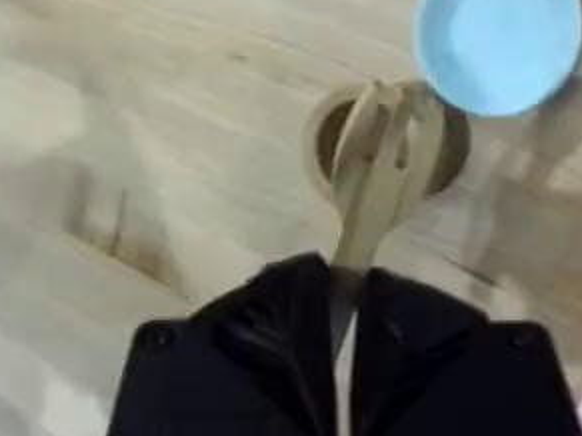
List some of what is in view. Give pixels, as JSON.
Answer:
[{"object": "brown cup", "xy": [335, 127]}]

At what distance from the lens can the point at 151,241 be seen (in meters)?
0.45

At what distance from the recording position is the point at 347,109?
0.33 metres

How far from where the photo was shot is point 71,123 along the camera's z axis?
465 mm

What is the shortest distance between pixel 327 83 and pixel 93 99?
0.507 feet

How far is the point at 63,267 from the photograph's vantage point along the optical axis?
0.48m

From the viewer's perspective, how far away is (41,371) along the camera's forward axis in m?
0.50

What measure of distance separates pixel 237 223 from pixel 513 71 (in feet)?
0.57

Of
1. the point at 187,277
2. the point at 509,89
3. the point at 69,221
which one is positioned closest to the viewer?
the point at 509,89

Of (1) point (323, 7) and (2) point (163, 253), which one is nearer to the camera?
(1) point (323, 7)

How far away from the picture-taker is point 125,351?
467 millimetres

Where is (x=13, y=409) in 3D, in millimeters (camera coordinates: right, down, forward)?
(-190, 131, 513)

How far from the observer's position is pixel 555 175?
0.34 meters

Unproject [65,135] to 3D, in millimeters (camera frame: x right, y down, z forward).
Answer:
(-140, -52, 468)

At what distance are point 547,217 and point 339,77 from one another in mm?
129

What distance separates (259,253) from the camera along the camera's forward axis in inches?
16.46

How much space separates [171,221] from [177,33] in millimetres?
109

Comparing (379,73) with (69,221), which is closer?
(379,73)
